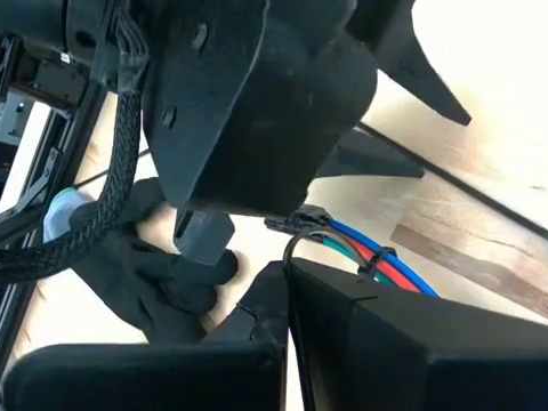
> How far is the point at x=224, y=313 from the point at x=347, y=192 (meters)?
Just about 0.113 meters.
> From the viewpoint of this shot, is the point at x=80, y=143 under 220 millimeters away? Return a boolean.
False
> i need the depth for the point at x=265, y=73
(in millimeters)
It's roughly 74 millimeters from the lens.
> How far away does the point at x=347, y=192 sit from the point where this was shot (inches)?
Roughly 8.2 inches from the viewpoint.
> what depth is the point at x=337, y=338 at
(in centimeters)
Roughly 7.0 centimeters from the viewpoint.
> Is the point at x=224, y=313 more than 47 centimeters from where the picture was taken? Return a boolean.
False
